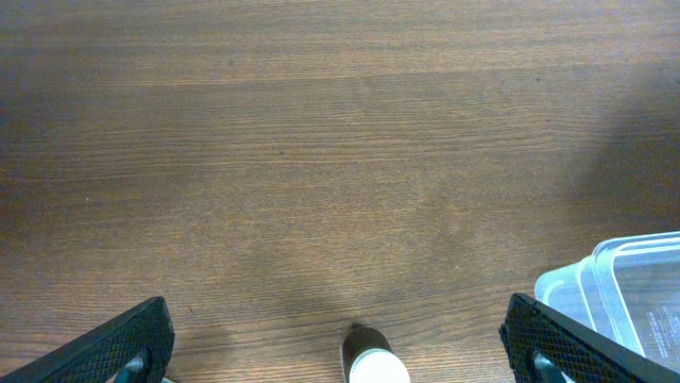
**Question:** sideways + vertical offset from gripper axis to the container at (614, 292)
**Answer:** right: 17.0 cm, down: 7.6 cm

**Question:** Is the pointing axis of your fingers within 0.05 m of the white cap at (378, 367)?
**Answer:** no

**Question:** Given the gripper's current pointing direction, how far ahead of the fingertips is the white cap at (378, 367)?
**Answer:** 4.9 cm

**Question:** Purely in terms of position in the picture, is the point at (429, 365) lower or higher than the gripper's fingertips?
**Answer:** lower

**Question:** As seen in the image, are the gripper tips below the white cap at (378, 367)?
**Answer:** no

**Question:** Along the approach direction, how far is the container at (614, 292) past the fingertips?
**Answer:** 9.2 cm

